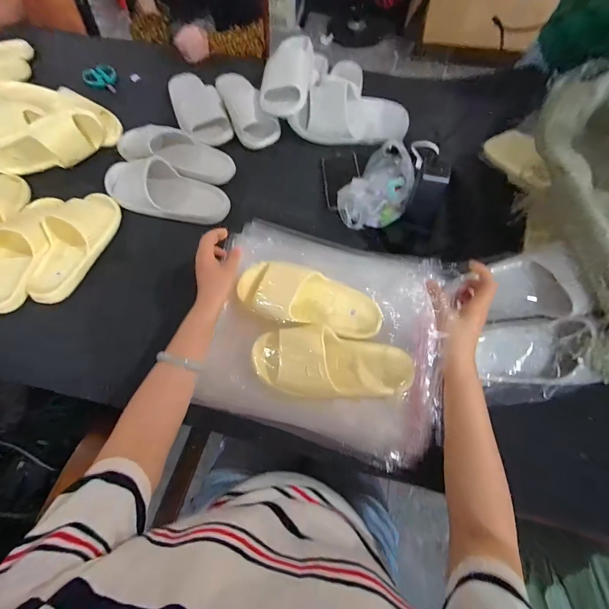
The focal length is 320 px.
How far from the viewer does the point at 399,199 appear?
657 millimetres

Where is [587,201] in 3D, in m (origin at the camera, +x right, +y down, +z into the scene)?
(0.392, -0.142, 0.442)

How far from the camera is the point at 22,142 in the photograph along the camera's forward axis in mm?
681

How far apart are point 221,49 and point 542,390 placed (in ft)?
3.936

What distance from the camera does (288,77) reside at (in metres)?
0.726

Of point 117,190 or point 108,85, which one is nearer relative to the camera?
point 117,190

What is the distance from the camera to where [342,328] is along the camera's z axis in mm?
538

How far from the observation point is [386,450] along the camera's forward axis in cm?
46.4

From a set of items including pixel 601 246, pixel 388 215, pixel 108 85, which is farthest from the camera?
pixel 108 85

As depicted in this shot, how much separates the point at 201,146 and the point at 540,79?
845mm

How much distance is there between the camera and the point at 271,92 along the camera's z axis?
735 millimetres

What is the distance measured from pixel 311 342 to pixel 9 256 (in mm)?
628

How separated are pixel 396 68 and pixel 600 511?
251.0 centimetres

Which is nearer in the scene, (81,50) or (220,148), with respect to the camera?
(220,148)

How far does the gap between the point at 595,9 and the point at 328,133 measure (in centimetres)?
60.2

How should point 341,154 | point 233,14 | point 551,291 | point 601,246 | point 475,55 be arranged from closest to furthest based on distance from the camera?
point 601,246 → point 551,291 → point 341,154 → point 233,14 → point 475,55

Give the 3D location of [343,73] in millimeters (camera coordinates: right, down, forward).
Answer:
(103, -608, 839)

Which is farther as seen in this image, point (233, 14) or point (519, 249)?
point (233, 14)

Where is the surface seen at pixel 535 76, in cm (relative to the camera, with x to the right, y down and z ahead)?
(58.1, -57.5, 80.3)

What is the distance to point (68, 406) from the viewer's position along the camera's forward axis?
845 mm

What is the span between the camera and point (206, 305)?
0.502 m

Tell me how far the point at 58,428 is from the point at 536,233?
1162 mm

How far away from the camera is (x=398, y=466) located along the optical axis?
469 mm
